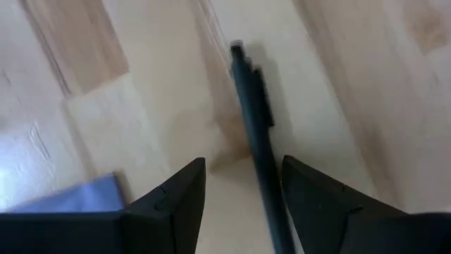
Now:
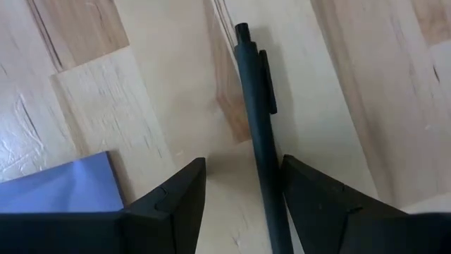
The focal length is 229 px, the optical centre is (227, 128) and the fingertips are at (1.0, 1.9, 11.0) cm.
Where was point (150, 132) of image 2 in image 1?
[152, 153]
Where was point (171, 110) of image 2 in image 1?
[171, 130]
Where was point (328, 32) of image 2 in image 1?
[321, 46]
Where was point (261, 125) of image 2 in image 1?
[259, 136]
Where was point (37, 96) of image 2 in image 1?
[49, 123]
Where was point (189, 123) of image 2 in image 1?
[188, 142]
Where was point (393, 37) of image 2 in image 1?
[388, 47]
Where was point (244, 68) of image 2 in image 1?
[241, 86]
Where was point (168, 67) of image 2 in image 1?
[167, 89]
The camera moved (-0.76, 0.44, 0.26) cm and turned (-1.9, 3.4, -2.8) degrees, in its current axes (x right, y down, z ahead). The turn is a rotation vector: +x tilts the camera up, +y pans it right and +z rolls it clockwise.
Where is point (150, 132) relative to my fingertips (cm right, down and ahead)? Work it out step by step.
Same point in image 1: (152, 153)
Lens distortion: small
Corrected for the turn = (152, 153) rotated by (1.9, -3.4, 2.8) degrees = (136, 142)
Disparity in x = 136 - 150 = -14 px
Pixels from centre = 136 - 227 = -91 px
Depth = (focal length · move right - pixels from centre · move ahead) / disparity = (229 · (-0.76) - (-91) · 0.26) / (-14) = (-174.04 - (-23.66)) / (-14) = -150.38 / (-14) = 10.7 cm
Right of the camera = (x - centre x) · depth / focal length = (150 - 227) · 10.7 / 229 = -3.6 cm
Down from the camera = (y - centre y) · depth / focal length = (132 - 128) · 10.7 / 229 = 0.2 cm
From the fingertips = (right, down, depth) - fingertips = (-3.6, 0.2, 10.7) - (1.0, 1.9, 11.0) = (-4.6, -1.7, -0.3) cm
Would closing now pinch that exact spot? maybe
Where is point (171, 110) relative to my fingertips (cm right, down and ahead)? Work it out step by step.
Same point in image 1: (171, 130)
Lens distortion: small
Corrected for the turn = (171, 130) rotated by (1.9, -3.4, 2.8) degrees = (156, 119)
Disparity in x = 156 - 171 = -15 px
Pixels from centre = 156 - 227 = -71 px
Depth = (focal length · move right - pixels from centre · move ahead) / disparity = (229 · (-0.76) - (-71) · 0.26) / (-15) = (-174.04 - (-18.46)) / (-15) = -155.58 / (-15) = 10.4 cm
Right of the camera = (x - centre x) · depth / focal length = (171 - 227) · 10.4 / 229 = -2.5 cm
Down from the camera = (y - centre y) · depth / focal length = (110 - 128) · 10.4 / 229 = -0.8 cm
From the fingertips = (right, down, depth) - fingertips = (-2.5, -0.8, 10.4) - (1.0, 1.9, 11.0) = (-3.5, -2.7, -0.6) cm
Would closing now pinch that exact spot? no
